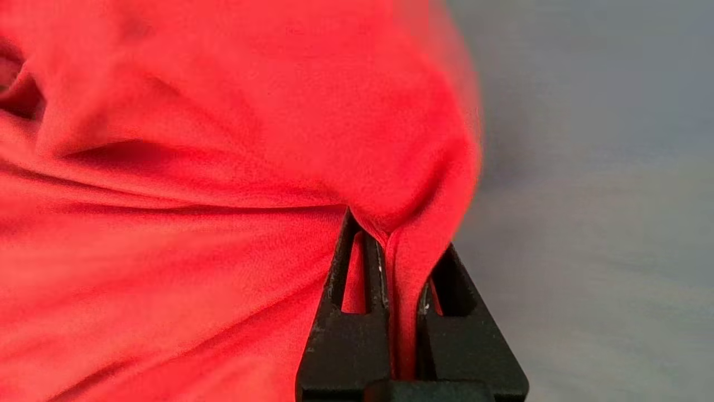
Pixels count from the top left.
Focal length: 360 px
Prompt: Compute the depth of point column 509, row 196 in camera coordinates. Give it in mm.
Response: 144 millimetres

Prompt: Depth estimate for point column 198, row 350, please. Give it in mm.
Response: 162 millimetres

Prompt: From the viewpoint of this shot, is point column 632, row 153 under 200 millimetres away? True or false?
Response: true

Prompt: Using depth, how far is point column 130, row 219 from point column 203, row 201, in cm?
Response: 4.0 centimetres

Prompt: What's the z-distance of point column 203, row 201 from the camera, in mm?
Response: 145 millimetres

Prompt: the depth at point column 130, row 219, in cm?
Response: 15.7 centimetres

